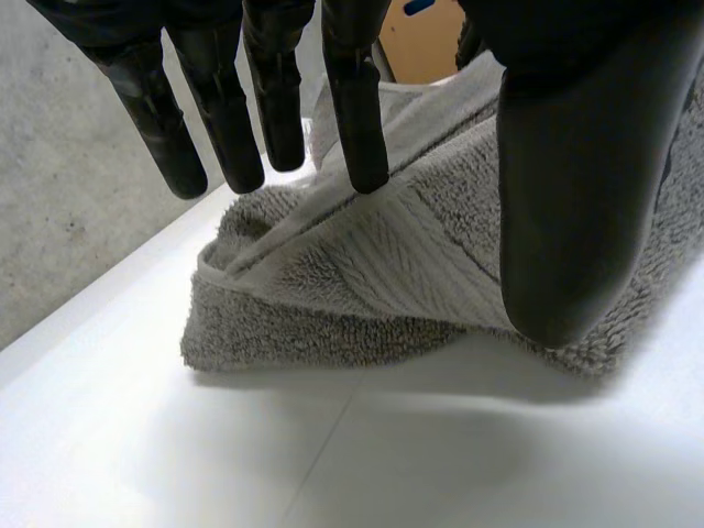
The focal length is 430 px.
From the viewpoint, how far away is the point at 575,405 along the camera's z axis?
0.193 meters

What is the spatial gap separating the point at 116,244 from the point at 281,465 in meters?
0.531

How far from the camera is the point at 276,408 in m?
0.258

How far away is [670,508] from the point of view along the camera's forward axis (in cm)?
15.1

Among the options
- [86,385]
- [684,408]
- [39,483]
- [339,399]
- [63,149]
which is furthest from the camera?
[63,149]

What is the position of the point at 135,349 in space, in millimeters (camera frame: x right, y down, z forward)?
(-195, 73, 385)

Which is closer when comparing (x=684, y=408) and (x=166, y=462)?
(x=684, y=408)

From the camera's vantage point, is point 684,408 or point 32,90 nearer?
point 684,408

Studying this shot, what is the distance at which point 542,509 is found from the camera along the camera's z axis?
16.4cm

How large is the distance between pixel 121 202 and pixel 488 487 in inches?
25.27

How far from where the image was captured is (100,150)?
624 millimetres

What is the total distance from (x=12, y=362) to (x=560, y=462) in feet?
1.793

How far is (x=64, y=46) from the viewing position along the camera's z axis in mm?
598

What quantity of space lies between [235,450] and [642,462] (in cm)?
19.7

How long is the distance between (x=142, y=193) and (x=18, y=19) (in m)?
0.258

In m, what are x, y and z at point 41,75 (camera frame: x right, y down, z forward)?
(-0.417, -0.257, 0.572)

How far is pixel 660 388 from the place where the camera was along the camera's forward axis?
0.609 ft

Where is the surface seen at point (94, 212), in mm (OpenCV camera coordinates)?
(-369, -78, 610)

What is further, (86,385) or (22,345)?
(22,345)

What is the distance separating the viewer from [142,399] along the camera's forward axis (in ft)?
1.044

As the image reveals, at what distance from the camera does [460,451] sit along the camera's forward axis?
195 millimetres

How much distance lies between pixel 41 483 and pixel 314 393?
196 millimetres

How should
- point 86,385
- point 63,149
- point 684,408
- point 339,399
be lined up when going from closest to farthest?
point 684,408, point 339,399, point 86,385, point 63,149
